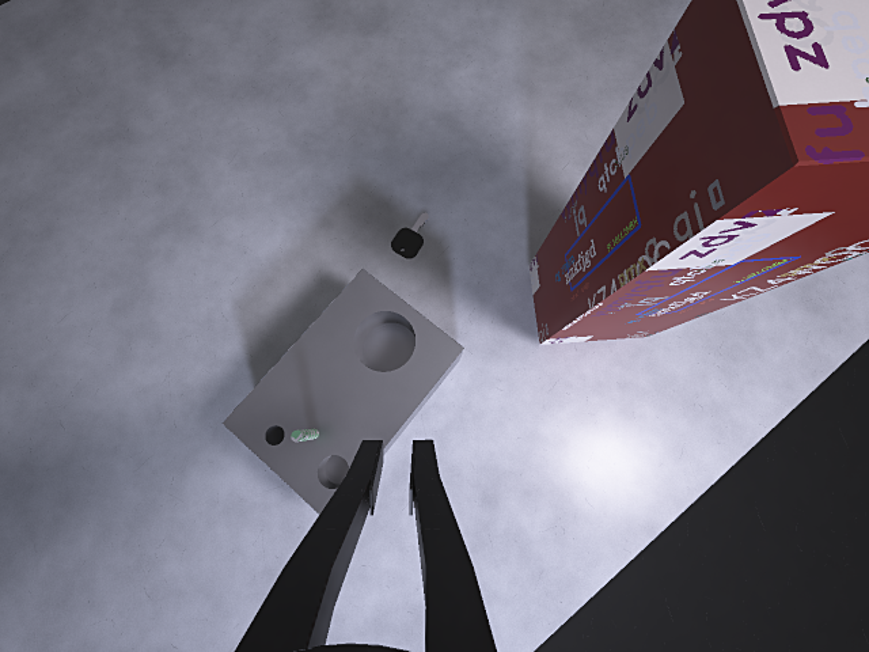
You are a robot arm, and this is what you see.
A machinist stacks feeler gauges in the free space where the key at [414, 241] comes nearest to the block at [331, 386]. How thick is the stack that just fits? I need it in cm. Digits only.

4.3

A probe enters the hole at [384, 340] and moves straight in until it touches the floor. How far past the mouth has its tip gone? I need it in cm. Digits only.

3.3

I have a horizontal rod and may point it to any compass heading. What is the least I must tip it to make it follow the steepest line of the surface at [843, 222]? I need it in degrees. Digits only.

90

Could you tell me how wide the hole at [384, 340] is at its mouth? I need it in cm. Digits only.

4.4

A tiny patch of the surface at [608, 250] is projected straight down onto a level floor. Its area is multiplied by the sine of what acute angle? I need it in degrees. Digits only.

0

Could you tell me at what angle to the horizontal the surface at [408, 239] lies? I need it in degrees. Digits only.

0

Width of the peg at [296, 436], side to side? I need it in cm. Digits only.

0.7

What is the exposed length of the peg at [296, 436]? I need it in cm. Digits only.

3.2

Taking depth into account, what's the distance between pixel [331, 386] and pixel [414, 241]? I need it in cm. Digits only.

15.8

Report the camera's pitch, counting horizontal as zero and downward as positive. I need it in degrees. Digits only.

76

